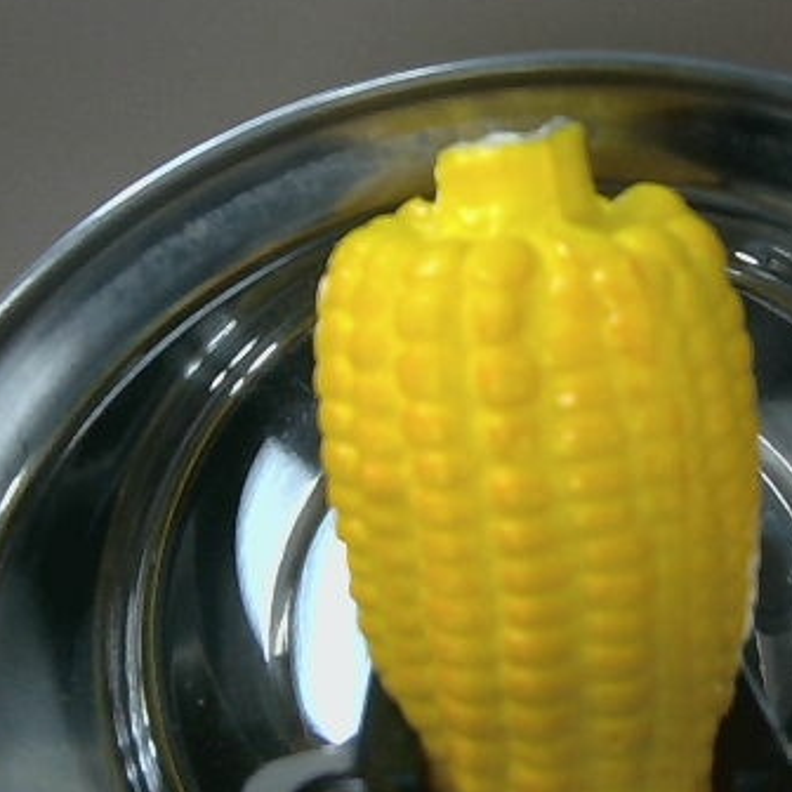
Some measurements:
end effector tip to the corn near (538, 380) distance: 6.3 cm
